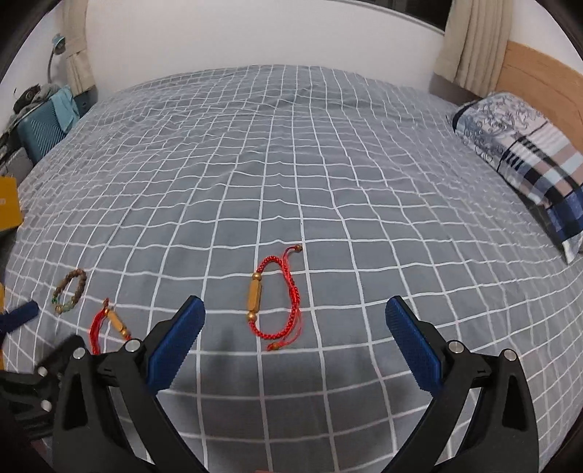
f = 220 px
depth at the spot at pixel (402, 287): 201 mm.
depth excess of the spot at pixel (466, 168) over the spot at pixel (489, 209): 125 mm.
nearest pick (the spot at pixel (258, 375), the spot at pixel (399, 78)): The spot at pixel (258, 375).
estimated depth of the spot at pixel (468, 210): 299 mm.
